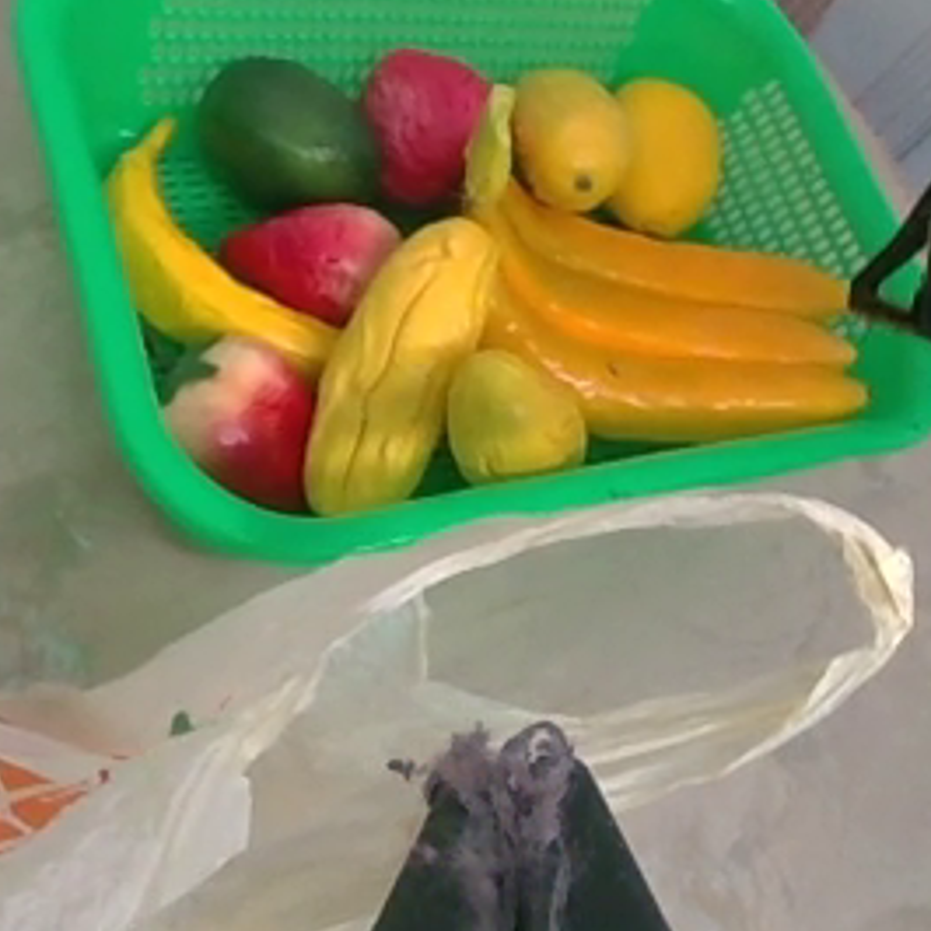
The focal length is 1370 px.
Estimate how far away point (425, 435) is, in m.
0.504
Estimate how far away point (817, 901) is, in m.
0.553
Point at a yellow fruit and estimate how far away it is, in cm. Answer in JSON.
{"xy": [572, 138], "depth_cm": 59.5}
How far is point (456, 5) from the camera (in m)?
0.602
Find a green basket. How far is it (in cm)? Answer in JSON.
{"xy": [138, 5], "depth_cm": 52.8}
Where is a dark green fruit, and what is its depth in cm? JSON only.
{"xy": [285, 138], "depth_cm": 54.8}
